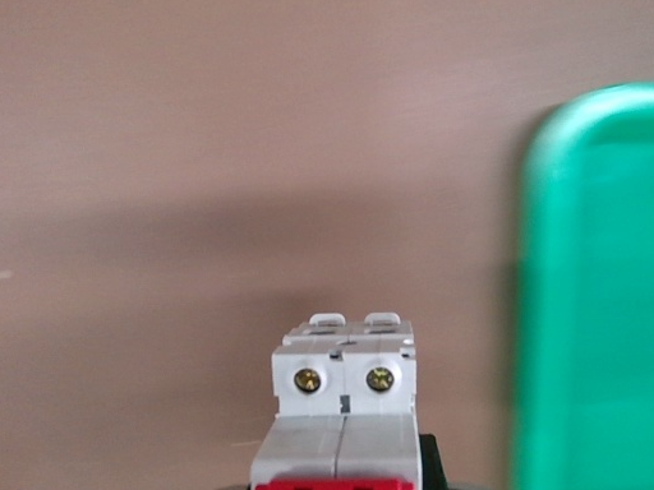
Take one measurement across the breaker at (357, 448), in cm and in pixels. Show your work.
True span ≈ 3.6 cm
Edge pixels: (261, 448), (418, 448)
Apparent span = 418 - 261 = 157 px
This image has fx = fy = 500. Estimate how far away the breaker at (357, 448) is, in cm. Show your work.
Distance from the camera = focal length * true span / apparent span = 500 * 3.6 / 157 = 11.5 cm
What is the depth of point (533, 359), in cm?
24.3
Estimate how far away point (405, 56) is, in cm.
22.7
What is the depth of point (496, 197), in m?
0.240
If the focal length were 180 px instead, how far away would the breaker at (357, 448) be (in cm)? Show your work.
Distance from the camera = focal length * true span / apparent span = 180 * 3.6 / 157 = 4.1 cm
